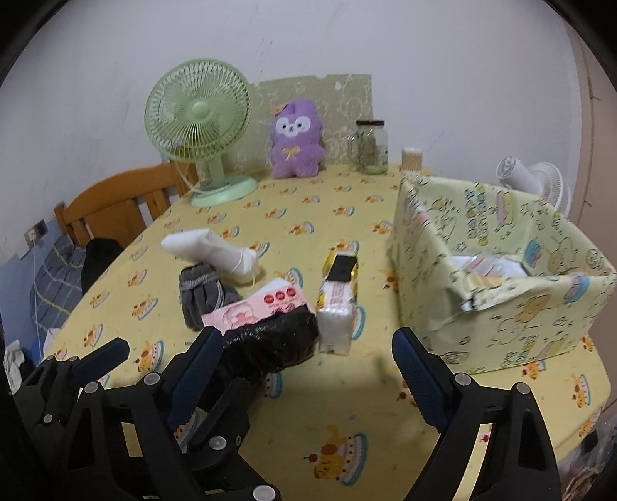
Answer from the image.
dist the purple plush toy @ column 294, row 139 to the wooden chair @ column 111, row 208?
0.81 meters.

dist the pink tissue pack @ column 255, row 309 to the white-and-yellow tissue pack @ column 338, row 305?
0.08 meters.

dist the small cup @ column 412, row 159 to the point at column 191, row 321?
0.59 meters.

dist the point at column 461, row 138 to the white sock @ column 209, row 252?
0.79 meters.

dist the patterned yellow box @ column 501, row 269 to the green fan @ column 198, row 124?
0.52 meters.

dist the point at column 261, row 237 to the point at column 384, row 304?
0.21 meters.

